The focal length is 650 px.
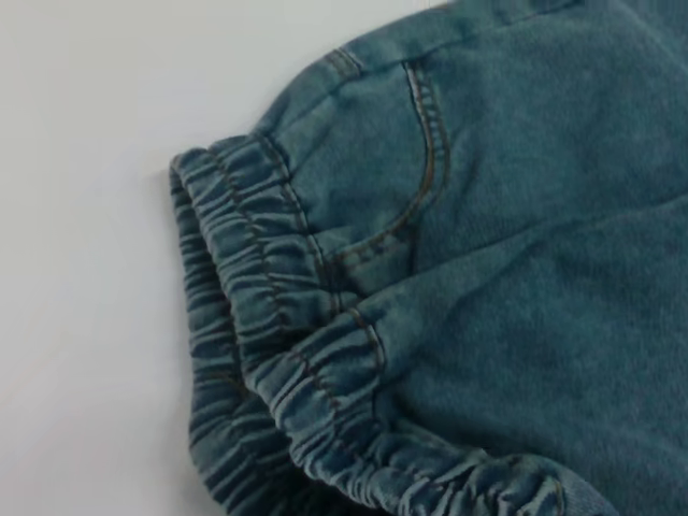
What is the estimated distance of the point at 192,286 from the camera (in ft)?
0.883

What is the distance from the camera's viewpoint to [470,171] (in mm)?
292

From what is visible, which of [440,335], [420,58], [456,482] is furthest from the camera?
[420,58]

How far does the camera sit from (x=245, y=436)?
238mm

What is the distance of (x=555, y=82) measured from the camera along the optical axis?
312mm

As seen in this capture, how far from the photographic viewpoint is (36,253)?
0.280 m

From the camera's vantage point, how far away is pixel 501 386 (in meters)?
0.242

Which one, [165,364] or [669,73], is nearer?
[165,364]

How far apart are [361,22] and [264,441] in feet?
0.691

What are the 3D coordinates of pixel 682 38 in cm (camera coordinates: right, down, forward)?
(17.0, -11.0, 32.4)

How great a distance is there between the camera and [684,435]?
0.242m

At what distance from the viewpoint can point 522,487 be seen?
0.203 m

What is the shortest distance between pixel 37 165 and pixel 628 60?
28.0cm

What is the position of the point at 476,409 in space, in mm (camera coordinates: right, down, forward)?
(50, 53, 237)

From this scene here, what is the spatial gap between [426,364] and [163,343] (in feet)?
0.345

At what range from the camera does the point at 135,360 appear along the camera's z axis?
26.2cm

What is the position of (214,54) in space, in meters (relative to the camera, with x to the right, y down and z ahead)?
(-0.060, -0.101, 0.322)

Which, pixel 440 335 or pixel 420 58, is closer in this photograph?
pixel 440 335

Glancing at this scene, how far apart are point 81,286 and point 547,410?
191 mm

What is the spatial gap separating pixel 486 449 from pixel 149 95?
21.8 centimetres

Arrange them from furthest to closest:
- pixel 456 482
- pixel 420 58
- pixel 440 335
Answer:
pixel 420 58
pixel 440 335
pixel 456 482

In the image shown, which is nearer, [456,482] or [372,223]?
[456,482]

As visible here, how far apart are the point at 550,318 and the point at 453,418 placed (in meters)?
0.057
